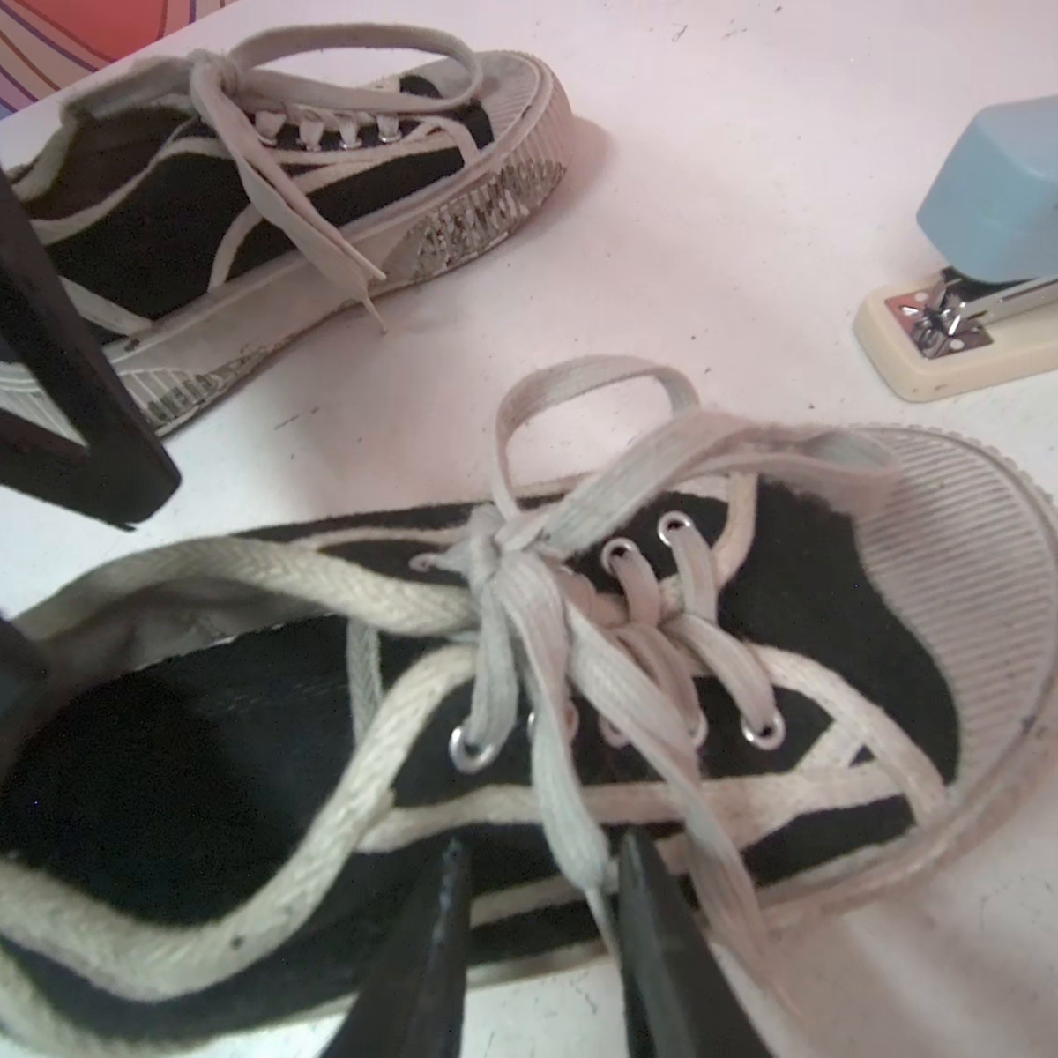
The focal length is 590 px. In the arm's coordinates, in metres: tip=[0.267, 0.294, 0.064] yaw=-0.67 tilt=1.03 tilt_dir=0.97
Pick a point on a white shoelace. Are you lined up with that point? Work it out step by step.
White shoelace: pixel (562, 641)
Where the gripper would land if lowered straight down: (554, 867)
Gap right in the image ≈ 0.002 m
Gap up in the image ≈ 0.028 m
Image right, in the arm's axes = (cos(yaw), sin(yaw)) = (cos(-0.67), sin(-0.67)) = (0.784, -0.621)
Image up, in the arm's axes = (-sin(yaw), cos(yaw)) = (0.621, 0.784)
Move = gap right × image right + gap up × image up = 0.002 × (0.784, -0.621) + 0.028 × (0.621, 0.784) = (0.019, 0.021) m
Target = tip + move = (0.267, 0.294) + (0.019, 0.021) = (0.286, 0.315) m
Length of the move = √(0.019² + 0.021²) = 0.028 m
Lined up (within 0.02 m)? 0.028 ≥ 0.02, so no
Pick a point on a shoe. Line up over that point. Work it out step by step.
Shoe: pixel (756, 648)
Where the gripper would land if lowered straight down: (554, 867)
Gap right in the image ≈ 0.041 m
Gap up in the image ≈ 0.040 m
Image right, in the arm's axes = (cos(yaw), sin(yaw)) = (cos(-0.67), sin(-0.67)) = (0.784, -0.621)
Image up, in the arm's axes = (-sin(yaw), cos(yaw)) = (0.621, 0.784)
Move = gap right × image right + gap up × image up = 0.041 × (0.784, -0.621) + 0.040 × (0.621, 0.784) = (0.057, 0.006) m
Target = tip + move = (0.267, 0.294) + (0.057, 0.006) = (0.324, 0.300) m
Length of the move = √(0.057² + 0.006²) = 0.057 m
Already lined up (within 0.02 m)? 0.057 ≥ 0.02, so no
